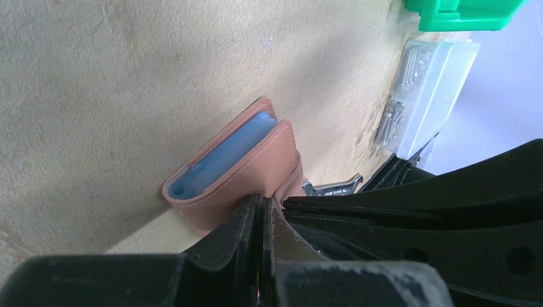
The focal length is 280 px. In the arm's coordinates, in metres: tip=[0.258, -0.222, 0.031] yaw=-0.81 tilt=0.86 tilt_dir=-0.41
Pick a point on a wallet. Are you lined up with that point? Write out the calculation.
Wallet: at (246, 163)
Spot straight below the gripper: (227, 178)
Gap right in the image ≈ -0.006 m (as if seen from straight overhead; perspective puts the point's pixel right of the landing spot)
Gap up in the image ≈ 0.025 m
Image right, in the arm's axes = (cos(yaw), sin(yaw)) = (cos(-0.81), sin(-0.81)) = (0.689, -0.724)
Image up, in the arm's axes = (-sin(yaw), cos(yaw)) = (0.724, 0.689)
Move = gap right × image right + gap up × image up = -0.006 × (0.689, -0.724) + 0.025 × (0.724, 0.689) = (0.014, 0.022) m
New position = tip + move = (0.258, -0.222) + (0.014, 0.022) = (0.272, -0.200) m
Distance to move = √(0.014² + 0.022²) = 0.026 m
Lined up (within 0.02 m)? 0.026 ≥ 0.02, so no
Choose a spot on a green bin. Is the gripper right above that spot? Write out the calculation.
Green bin: at (447, 15)
Spot straight below the gripper: (227, 178)
Gap right in the image ≈ 0.205 m
Gap up in the image ≈ 0.081 m
Image right, in the arm's axes = (cos(yaw), sin(yaw)) = (cos(-0.81), sin(-0.81)) = (0.689, -0.724)
Image up, in the arm's axes = (-sin(yaw), cos(yaw)) = (0.724, 0.689)
Move = gap right × image right + gap up × image up = 0.205 × (0.689, -0.724) + 0.081 × (0.724, 0.689) = (0.200, -0.093) m
New position = tip + move = (0.258, -0.222) + (0.200, -0.093) = (0.458, -0.315) m
Distance to move = √(0.200² + (-0.093)²) = 0.221 m
Lined up (within 0.02 m)? 0.221 ≥ 0.02, so no
